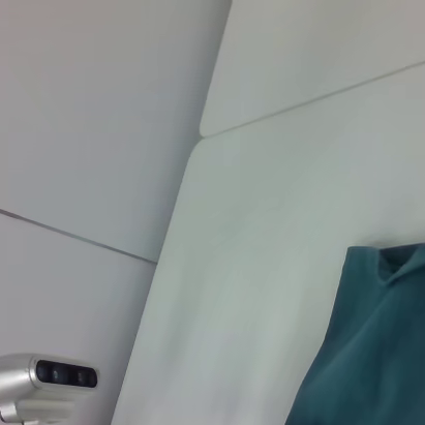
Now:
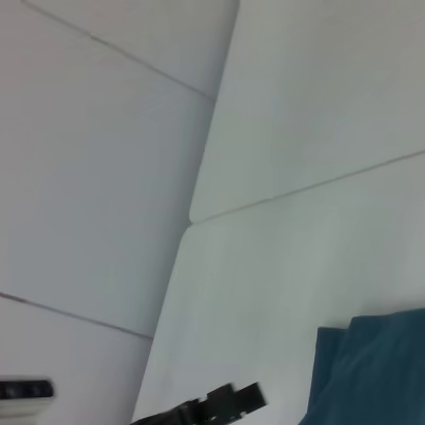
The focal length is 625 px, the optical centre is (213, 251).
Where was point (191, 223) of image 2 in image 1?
[202, 138]
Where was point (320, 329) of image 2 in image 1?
[349, 248]
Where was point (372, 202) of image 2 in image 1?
[417, 101]
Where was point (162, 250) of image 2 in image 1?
[169, 168]
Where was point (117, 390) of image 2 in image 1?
[119, 316]
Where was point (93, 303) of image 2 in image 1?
[93, 223]
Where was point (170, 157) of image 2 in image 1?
[178, 64]
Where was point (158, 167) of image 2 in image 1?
[165, 74]
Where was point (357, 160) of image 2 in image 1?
[399, 55]
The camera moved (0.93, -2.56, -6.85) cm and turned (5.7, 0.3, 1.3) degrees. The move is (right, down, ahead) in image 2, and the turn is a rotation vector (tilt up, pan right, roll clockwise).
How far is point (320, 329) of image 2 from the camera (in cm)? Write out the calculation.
Match in image 1: (349, 248)
Lens distortion: small
With the camera's turn undone = (349, 248) rotated by (-5.7, -0.3, -1.3) degrees = (347, 307)
Shift in x = 347 - 320 = 27 px
Pixels from centre = 347 - 213 = 134 px
Depth = (focal length * move right - pixels from centre * move ahead) / shift = (625 * 0.93 - 134 * (-6.85)) / 27 = (581.25 - (-917.9)) / 27 = 1499.15 / 27 = 55.5 cm
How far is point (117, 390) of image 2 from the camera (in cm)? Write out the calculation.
Match in image 1: (119, 316)
Lens distortion: small
With the camera's turn undone = (119, 316) rotated by (-5.7, -0.3, -1.3) degrees = (116, 382)
Shift in y = 382 - 390 = -8 px, too small to triangulate
Depth ≈ 88.8 cm
